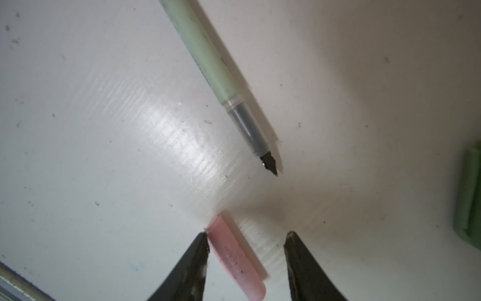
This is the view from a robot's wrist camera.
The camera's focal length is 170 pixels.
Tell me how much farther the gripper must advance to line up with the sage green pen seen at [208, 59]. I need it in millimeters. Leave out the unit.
23
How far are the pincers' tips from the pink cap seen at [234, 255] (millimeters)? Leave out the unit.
14
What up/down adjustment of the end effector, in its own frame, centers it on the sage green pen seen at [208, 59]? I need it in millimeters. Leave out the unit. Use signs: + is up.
86
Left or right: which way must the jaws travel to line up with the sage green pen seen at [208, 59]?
left
